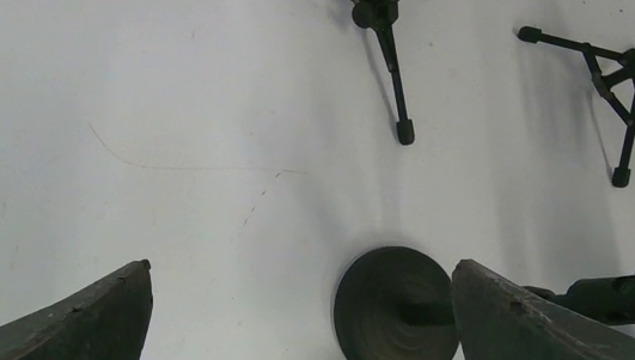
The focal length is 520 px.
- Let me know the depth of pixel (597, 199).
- Roughly 54.1 cm
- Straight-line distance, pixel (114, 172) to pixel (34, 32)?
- Roughly 11.1 cm
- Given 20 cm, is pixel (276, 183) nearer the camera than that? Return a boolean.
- False
